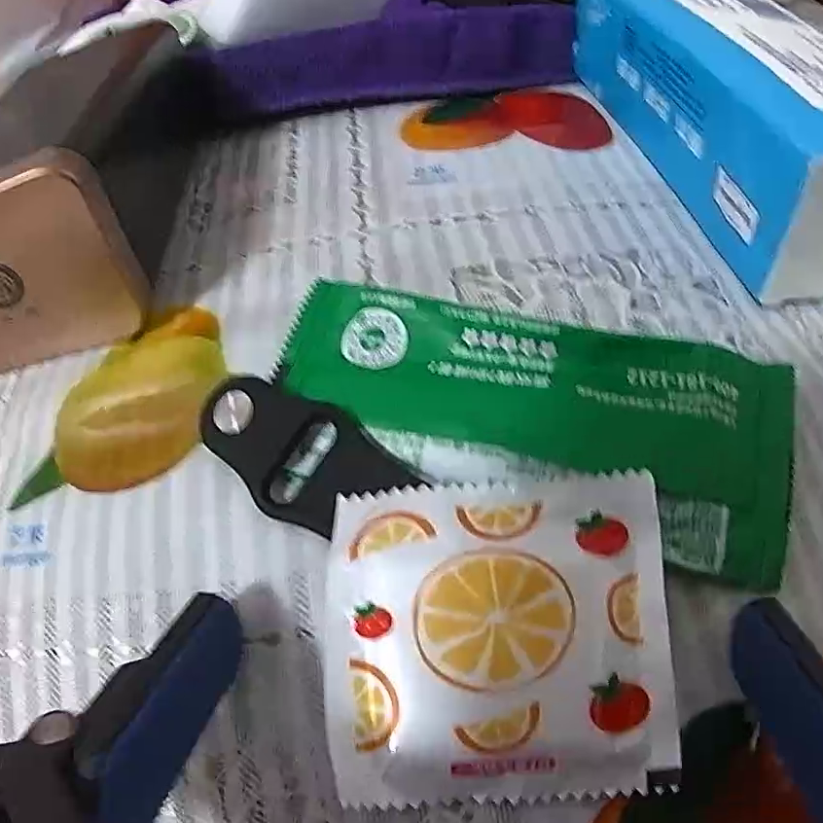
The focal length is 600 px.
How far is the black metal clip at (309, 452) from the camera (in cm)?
13.2
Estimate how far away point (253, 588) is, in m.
0.113
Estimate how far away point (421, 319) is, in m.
0.145
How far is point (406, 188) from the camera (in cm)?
18.7
